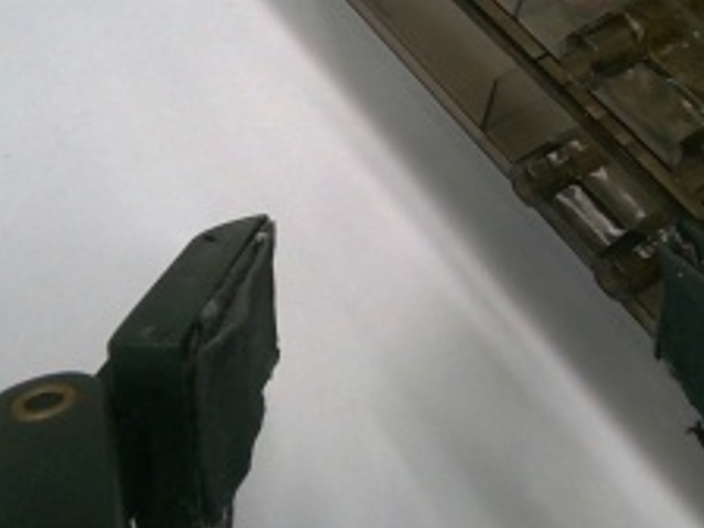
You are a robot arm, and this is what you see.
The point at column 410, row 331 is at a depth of 14 cm.
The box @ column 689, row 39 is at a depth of 10 cm.
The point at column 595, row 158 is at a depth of 13 cm.
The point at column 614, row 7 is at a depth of 11 cm.
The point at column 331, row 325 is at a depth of 14 cm.
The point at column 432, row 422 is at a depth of 13 cm.
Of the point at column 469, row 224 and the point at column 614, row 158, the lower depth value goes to the point at column 614, row 158.
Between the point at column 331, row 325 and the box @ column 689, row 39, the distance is 9 cm.
